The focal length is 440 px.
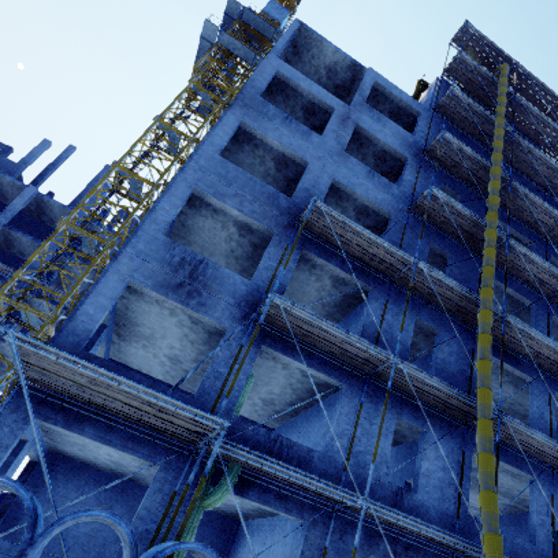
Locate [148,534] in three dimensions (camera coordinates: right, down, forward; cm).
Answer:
(-280, 561, 977)

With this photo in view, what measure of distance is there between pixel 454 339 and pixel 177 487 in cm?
1089

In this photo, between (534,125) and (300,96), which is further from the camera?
(534,125)

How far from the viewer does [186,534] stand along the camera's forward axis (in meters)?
9.95

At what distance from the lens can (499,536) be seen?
892cm

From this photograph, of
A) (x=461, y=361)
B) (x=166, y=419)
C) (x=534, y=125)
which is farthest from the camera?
(x=534, y=125)

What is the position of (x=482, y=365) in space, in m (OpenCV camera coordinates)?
(6.11, 2.60, 12.25)

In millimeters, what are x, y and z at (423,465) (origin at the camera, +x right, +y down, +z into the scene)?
(4507, 5817, 12780)

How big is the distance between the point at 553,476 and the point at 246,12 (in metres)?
39.4

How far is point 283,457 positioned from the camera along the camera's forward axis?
11.5m

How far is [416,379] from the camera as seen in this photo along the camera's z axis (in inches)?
501

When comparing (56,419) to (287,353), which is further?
(287,353)

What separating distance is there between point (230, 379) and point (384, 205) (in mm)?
10009

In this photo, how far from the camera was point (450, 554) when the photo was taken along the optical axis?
1149cm

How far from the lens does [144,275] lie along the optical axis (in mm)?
12750

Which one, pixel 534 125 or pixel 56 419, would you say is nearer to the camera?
pixel 56 419

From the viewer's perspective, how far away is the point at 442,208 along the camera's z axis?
57.2ft

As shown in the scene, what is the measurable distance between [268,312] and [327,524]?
5.89 m

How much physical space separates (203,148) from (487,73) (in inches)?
702

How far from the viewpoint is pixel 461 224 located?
58.0 ft

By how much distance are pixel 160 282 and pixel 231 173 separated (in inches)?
198

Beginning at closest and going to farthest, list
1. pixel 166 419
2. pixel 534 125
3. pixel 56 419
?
1. pixel 166 419
2. pixel 56 419
3. pixel 534 125

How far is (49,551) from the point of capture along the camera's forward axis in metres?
15.5
